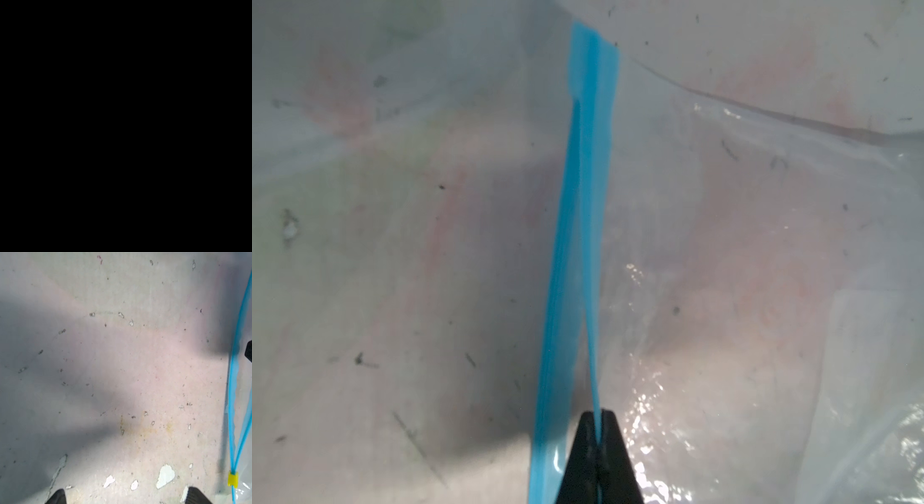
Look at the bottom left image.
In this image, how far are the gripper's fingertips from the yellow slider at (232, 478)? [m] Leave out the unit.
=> 0.158
